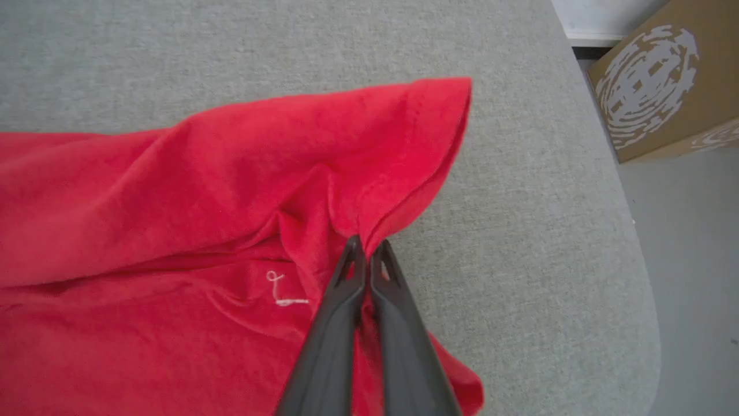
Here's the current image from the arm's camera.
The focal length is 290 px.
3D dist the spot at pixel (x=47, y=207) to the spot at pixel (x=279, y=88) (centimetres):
11.9
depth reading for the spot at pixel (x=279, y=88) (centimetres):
16.0
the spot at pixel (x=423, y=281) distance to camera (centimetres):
15.0
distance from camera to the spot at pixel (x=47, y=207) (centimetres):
11.7
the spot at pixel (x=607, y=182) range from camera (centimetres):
19.0
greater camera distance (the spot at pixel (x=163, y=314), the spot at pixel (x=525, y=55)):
spot at pixel (x=525, y=55)
